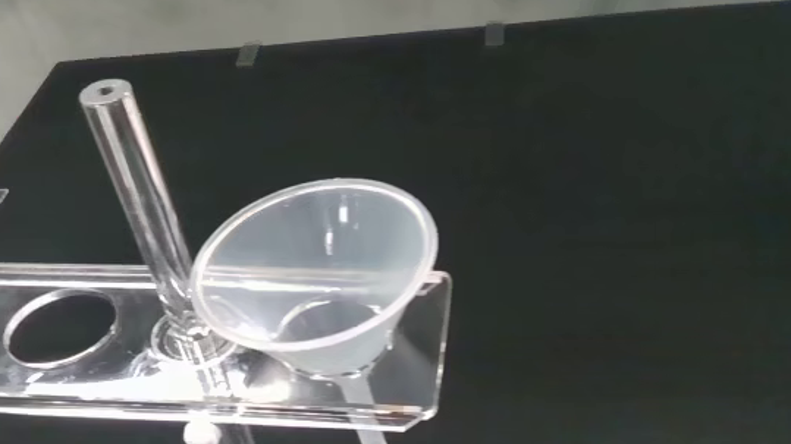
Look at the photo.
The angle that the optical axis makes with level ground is 38 degrees.
